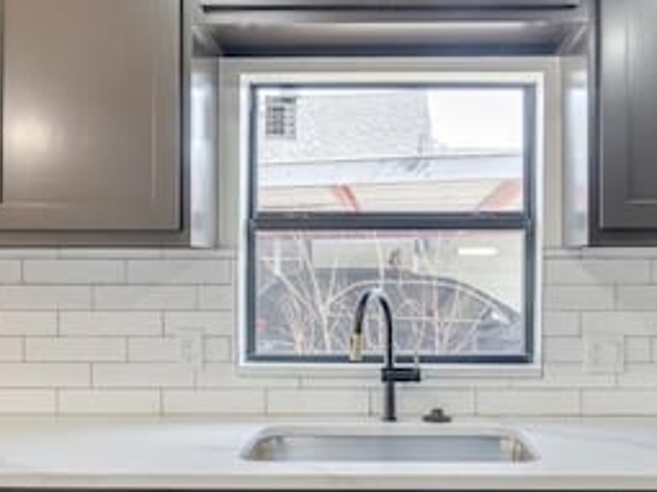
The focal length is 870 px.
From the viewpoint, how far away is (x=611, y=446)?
203cm

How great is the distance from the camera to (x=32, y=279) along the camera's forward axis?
2.53 meters

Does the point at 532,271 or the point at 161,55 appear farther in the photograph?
the point at 532,271

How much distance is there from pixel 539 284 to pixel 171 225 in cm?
107

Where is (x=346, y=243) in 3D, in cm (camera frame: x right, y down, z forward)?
(6, -1, 264)

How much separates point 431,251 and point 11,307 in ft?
4.07

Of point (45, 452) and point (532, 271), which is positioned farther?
point (532, 271)

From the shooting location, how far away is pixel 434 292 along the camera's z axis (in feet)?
8.53

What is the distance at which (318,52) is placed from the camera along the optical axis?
2526mm

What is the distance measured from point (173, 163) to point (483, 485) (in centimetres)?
106

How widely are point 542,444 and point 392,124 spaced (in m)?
1.05

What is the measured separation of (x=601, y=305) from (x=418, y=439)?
0.65 meters

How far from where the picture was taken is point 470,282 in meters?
2.59

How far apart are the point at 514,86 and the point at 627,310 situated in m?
0.74

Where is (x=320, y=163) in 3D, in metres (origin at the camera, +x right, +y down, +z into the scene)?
(-0.02, -0.25, 2.63)

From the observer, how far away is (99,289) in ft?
8.30

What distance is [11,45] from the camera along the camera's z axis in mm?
2179

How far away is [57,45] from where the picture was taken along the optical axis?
2.17 meters

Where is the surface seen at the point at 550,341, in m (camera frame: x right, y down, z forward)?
(0.64, 0.27, 2.47)

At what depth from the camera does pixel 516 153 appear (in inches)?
102
